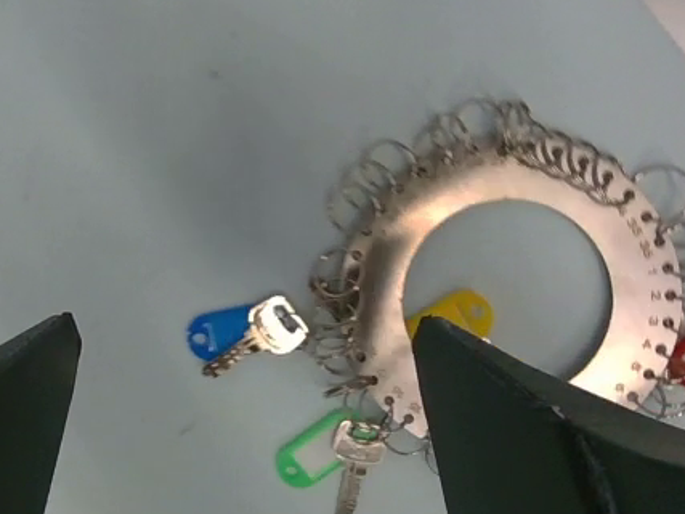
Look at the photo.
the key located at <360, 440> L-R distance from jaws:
right by 5cm
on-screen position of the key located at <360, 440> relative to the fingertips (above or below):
below
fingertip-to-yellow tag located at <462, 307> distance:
16cm
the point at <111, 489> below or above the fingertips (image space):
below
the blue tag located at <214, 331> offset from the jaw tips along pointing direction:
8cm
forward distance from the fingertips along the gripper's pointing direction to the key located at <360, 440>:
4cm
